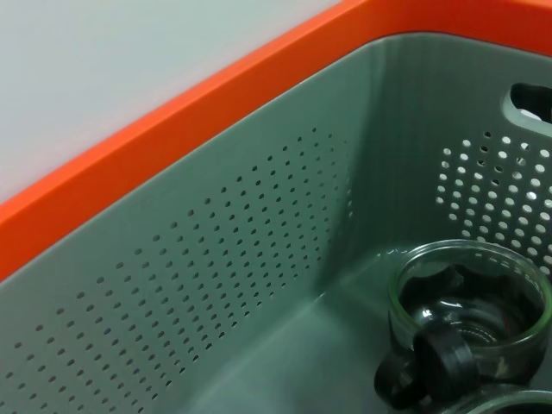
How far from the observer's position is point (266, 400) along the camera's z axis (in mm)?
321

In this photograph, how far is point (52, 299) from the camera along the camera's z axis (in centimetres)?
21.6

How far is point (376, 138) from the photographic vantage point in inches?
12.30

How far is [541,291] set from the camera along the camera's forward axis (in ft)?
0.860

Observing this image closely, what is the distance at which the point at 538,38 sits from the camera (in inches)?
9.27

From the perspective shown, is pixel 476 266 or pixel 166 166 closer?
pixel 166 166

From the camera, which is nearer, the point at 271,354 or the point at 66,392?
the point at 66,392

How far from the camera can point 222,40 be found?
22.8 cm

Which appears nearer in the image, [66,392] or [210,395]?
[66,392]

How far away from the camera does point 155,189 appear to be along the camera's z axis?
22.6 cm

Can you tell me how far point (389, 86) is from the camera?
11.37 inches

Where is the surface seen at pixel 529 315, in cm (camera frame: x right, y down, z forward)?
(13.3, 5.4, 27.4)

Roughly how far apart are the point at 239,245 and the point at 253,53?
101mm

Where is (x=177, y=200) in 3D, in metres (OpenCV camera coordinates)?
(-0.042, -0.004, 0.238)

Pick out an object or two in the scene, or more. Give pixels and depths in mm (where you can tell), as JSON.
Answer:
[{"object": "storage bin", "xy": [259, 259], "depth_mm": 301}, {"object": "glass teacup", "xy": [469, 324]}]

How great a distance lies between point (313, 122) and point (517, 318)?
150 millimetres

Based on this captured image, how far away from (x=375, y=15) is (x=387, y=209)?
134 mm

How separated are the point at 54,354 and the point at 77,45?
0.131 metres
